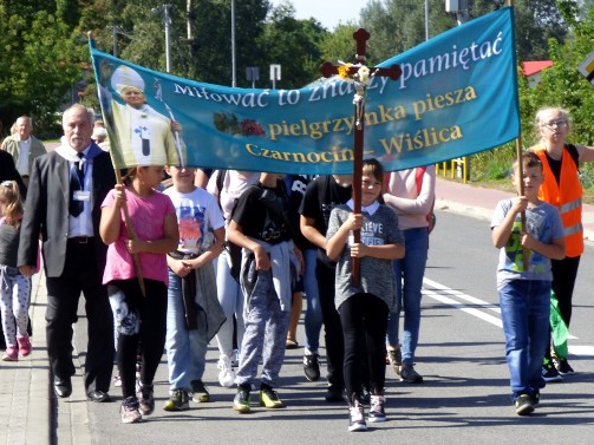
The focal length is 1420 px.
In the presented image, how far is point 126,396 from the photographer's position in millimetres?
8498

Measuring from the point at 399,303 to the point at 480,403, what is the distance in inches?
45.2

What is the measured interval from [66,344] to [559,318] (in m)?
3.32

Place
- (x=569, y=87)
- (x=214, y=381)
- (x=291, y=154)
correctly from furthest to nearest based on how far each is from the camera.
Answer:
(x=569, y=87), (x=214, y=381), (x=291, y=154)

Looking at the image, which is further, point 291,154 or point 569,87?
point 569,87

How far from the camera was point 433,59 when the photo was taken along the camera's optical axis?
840 centimetres

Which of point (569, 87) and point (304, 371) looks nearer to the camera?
point (304, 371)

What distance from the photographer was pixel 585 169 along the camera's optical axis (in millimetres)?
30654

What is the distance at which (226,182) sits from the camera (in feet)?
32.2

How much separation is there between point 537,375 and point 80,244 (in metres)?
2.99

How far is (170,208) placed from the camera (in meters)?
8.54

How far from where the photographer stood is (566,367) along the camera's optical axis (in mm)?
9918

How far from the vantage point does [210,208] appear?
905 centimetres

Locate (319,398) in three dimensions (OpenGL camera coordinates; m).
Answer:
(0.15, -1.16, -9.34)

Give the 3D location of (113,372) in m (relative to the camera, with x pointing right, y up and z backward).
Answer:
(-1.35, -1.10, -10.43)

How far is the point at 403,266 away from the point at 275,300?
125 centimetres

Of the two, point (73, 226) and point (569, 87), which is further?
point (569, 87)

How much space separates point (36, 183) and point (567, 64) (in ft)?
83.1

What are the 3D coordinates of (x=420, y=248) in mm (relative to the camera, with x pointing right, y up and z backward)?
(868, -182, -9939)

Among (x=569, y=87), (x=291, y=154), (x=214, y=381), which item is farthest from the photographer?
(x=569, y=87)

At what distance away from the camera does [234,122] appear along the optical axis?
848cm

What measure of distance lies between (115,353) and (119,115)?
2.72 m

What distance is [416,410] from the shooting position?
349 inches
